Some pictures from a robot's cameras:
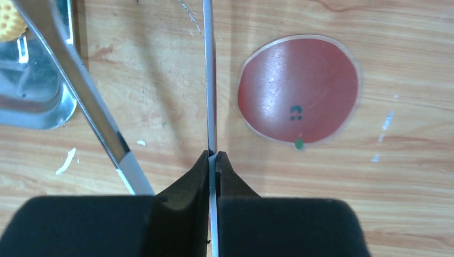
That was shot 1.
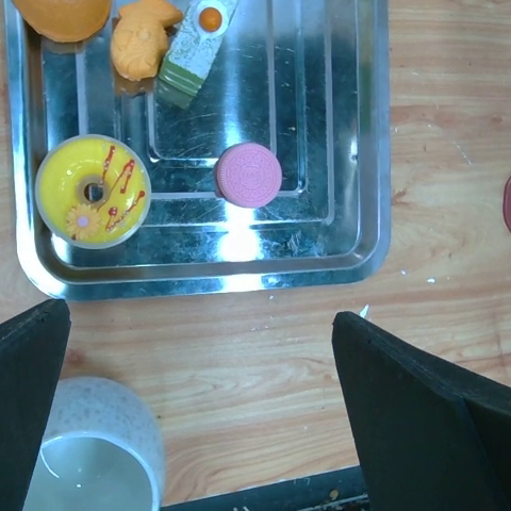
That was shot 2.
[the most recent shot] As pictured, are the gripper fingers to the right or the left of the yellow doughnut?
right
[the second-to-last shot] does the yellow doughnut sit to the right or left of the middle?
left
